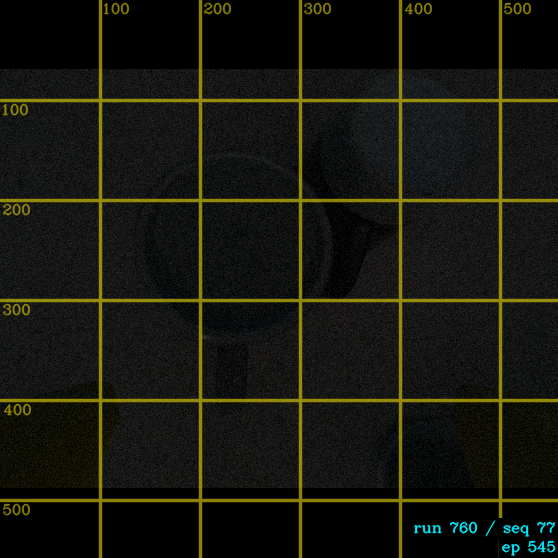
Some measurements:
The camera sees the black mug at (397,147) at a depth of 6.3 inches.
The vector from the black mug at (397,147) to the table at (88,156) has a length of 8.0 inches.
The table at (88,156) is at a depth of 9.1 inches.
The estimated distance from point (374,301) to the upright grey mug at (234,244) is 6.2 inches.
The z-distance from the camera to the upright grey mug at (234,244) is 5.1 inches.
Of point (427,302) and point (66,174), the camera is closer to point (66,174).
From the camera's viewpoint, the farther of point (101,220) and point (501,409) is point (101,220).
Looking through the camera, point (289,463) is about 9.1 inches away.
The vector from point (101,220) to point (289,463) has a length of 8.2 inches.
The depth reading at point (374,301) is 10.1 inches.
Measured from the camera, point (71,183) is 9.0 inches away.
